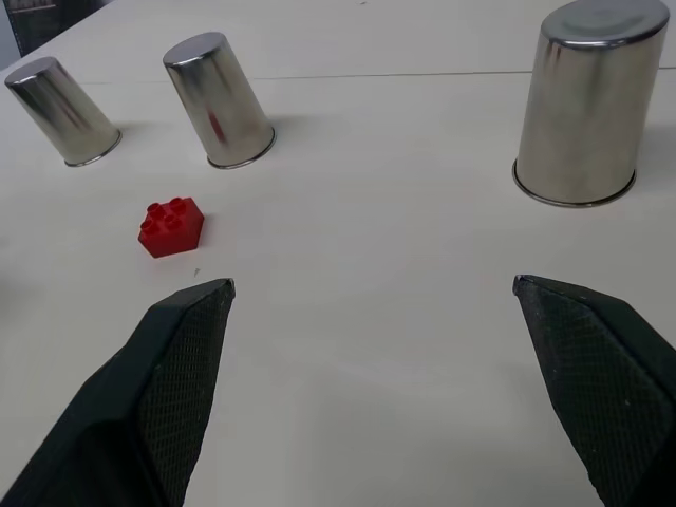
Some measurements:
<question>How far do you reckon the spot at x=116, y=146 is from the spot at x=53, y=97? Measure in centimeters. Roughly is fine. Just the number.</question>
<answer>6</answer>
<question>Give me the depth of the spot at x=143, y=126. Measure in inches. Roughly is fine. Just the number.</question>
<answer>16</answer>
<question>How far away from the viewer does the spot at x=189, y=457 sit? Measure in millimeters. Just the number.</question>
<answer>72</answer>
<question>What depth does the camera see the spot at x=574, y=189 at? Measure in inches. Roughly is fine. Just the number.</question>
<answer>8</answer>
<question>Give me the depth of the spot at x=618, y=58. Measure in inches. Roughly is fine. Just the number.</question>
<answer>7</answer>
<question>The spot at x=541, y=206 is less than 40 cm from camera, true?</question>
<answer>Yes</answer>
